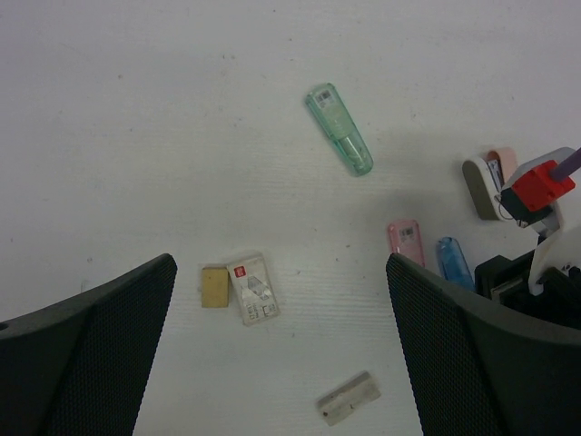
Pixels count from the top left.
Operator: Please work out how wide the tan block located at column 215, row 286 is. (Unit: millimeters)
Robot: 21
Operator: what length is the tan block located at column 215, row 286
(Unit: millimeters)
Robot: 33
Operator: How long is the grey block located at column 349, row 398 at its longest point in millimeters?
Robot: 56
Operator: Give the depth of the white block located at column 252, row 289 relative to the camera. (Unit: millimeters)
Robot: 292
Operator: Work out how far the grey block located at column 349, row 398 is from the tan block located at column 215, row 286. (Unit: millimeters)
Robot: 154
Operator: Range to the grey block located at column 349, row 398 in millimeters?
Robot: 310
